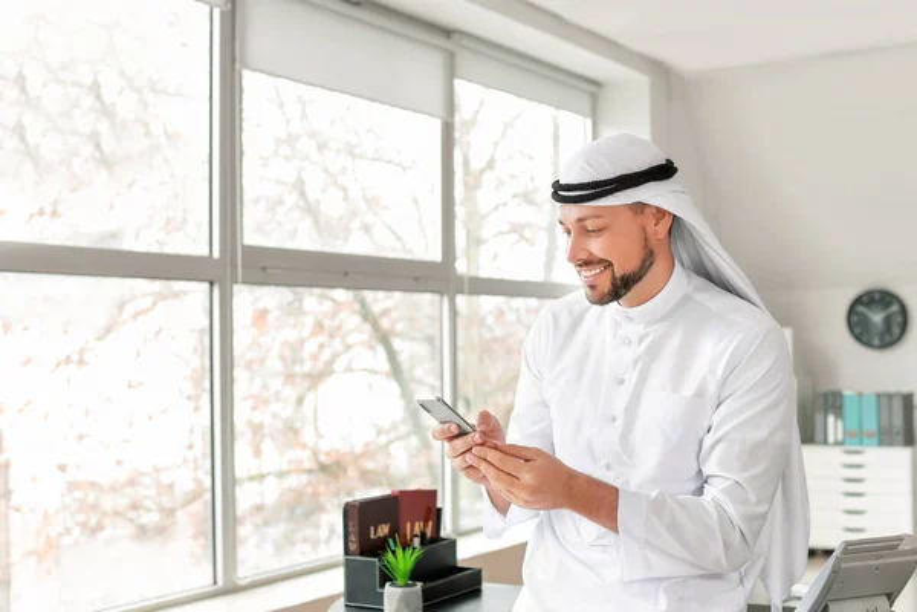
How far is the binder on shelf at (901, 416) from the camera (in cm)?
681.2
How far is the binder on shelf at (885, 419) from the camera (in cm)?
684.0
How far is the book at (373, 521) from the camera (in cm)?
331.2
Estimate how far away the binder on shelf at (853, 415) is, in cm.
689.5
